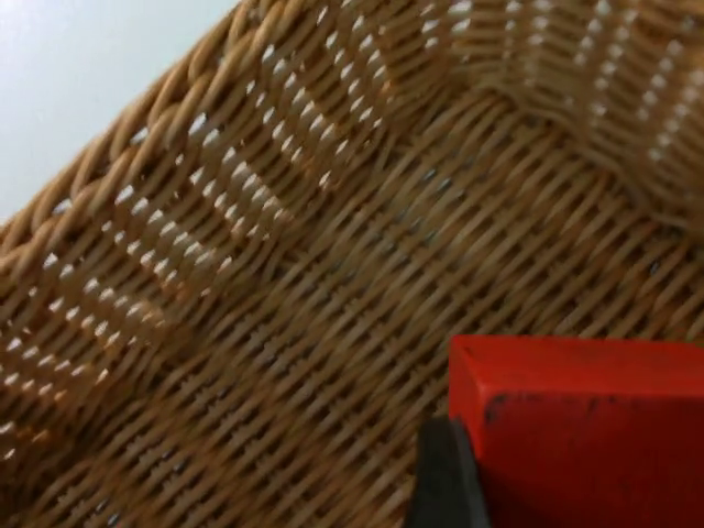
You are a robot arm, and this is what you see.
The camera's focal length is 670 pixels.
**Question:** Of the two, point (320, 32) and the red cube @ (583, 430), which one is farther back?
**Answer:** point (320, 32)

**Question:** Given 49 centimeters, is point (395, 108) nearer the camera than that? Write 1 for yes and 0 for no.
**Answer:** 1

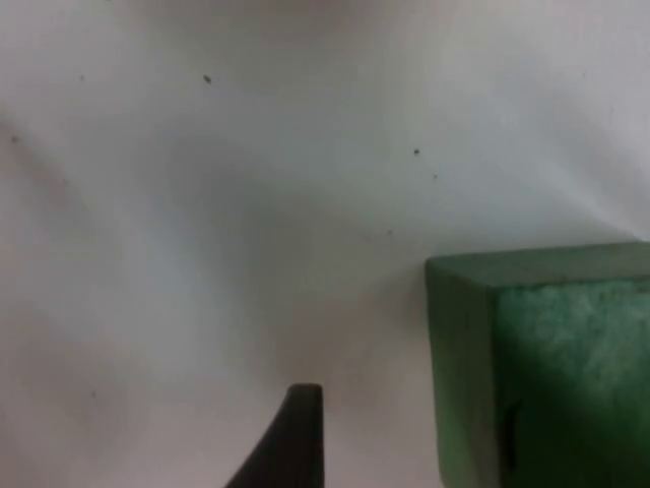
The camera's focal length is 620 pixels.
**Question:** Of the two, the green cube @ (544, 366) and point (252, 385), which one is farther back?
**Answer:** point (252, 385)

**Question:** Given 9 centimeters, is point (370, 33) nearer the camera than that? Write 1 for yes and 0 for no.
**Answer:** 0

